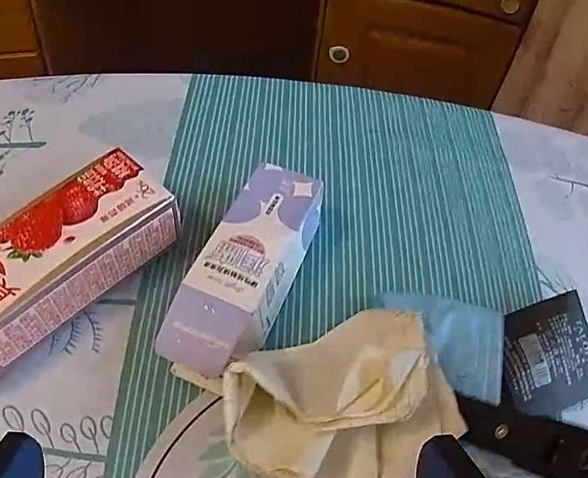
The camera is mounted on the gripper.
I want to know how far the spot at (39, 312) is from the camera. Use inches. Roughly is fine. 8
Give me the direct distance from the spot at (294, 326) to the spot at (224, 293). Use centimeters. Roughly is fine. 5
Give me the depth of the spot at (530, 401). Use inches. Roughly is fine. 9
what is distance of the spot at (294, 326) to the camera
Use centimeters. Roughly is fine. 25
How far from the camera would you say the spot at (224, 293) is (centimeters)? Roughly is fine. 22
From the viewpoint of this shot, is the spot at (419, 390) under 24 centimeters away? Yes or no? yes
